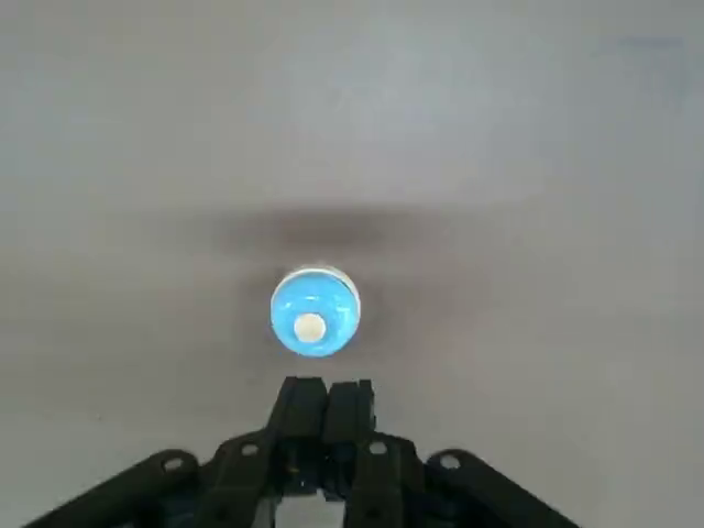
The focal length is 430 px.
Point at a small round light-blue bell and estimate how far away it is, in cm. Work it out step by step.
Pixel: (316, 308)
Opposite edges: (315, 266), (315, 356)
Size in the image = 356 − 266 = 90 px
Physical size ≈ 6.2 cm
Depth = focal length × physical size ÷ size in the image = 430 × 6.2 ÷ 90 = 29.6 cm
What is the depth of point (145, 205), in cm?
29.5
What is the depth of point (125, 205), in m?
0.295
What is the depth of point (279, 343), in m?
0.319
